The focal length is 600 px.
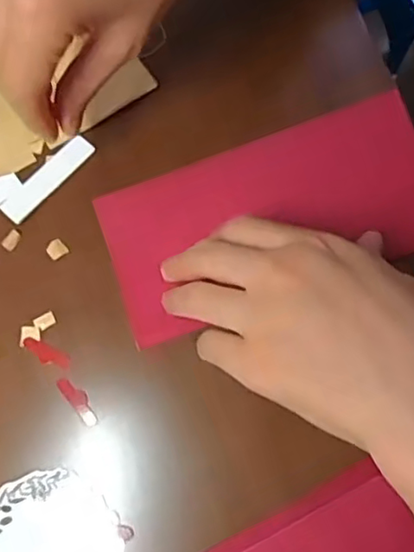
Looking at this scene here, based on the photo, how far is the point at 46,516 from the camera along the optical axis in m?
0.287

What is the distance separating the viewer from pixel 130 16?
0.783 feet

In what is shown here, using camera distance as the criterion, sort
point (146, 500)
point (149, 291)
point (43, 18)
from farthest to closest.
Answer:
1. point (149, 291)
2. point (146, 500)
3. point (43, 18)

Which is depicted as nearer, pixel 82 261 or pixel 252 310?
pixel 252 310

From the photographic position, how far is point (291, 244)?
0.237 metres

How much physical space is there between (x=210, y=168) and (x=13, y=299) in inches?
4.88

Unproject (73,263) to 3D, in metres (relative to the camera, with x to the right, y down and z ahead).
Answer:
(-0.071, -0.007, 0.319)

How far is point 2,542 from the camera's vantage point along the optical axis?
11.29 inches

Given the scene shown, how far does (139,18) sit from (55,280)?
142mm

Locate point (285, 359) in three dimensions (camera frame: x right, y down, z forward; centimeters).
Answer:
(2.9, 3.0, 21.7)

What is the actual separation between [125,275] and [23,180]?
0.081 meters

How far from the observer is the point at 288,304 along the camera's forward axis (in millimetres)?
223

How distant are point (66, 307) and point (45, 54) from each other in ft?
0.438

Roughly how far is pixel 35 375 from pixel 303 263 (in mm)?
155

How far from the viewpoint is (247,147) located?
0.314 metres

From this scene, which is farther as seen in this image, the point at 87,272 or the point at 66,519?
the point at 87,272

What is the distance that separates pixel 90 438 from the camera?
0.962 ft

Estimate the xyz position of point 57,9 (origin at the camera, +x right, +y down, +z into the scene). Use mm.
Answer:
(-55, -99, 218)

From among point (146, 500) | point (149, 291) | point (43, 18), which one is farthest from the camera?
point (149, 291)

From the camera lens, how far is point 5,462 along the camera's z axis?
0.296 m

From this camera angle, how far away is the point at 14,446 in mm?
298

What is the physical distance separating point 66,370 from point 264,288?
0.127 metres

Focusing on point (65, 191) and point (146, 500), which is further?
point (65, 191)
